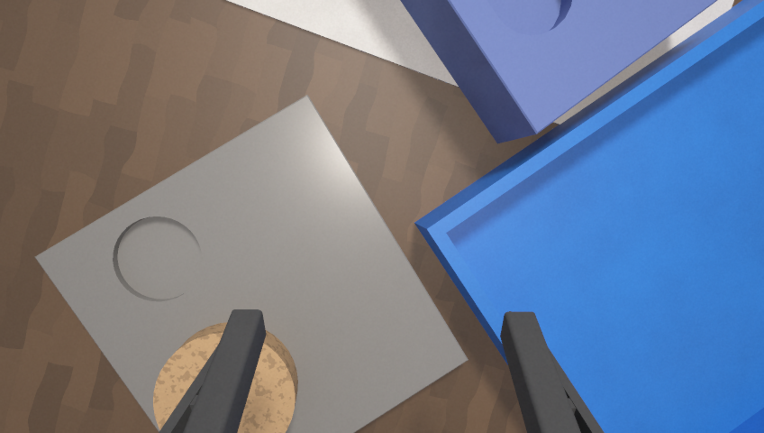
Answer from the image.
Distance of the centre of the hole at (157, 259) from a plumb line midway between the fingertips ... 79mm
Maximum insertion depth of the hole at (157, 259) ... 4mm
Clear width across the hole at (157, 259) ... 33mm
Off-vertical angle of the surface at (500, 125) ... 0°
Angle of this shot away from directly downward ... 7°
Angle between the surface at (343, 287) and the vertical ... 90°
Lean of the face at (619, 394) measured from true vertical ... 90°
